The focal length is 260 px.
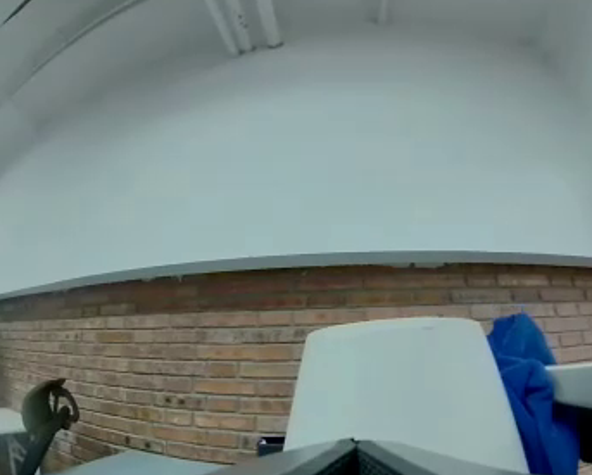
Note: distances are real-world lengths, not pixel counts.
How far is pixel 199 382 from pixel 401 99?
4.618 feet

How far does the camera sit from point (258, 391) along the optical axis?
2.529 ft

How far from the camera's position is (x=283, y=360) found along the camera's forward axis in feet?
2.628

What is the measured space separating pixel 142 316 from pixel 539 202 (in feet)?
5.326

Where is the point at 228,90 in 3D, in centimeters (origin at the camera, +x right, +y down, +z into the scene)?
(-36.2, -76.7, 136.7)

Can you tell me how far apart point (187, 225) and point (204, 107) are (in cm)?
70.6

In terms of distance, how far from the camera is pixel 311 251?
0.814 metres

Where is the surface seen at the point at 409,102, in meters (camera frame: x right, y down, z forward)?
(0.465, -0.618, 1.073)

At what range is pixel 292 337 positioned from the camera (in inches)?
32.74

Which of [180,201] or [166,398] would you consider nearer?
[166,398]

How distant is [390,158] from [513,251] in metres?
0.542

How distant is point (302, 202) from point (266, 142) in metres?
0.357

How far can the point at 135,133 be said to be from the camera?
1.403 metres

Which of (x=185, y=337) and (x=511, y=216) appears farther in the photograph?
(x=185, y=337)

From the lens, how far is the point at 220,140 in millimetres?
1169

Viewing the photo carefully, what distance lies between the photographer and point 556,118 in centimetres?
93.2

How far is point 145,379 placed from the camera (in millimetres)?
885

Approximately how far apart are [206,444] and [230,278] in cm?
60.7

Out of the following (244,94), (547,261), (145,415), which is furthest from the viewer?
(244,94)

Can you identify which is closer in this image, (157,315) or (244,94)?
(157,315)

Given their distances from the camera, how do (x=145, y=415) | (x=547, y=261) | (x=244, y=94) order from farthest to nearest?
(x=244, y=94), (x=145, y=415), (x=547, y=261)

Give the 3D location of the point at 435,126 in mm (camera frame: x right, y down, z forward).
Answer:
(541, -482, 979)

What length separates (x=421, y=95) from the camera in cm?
108.7
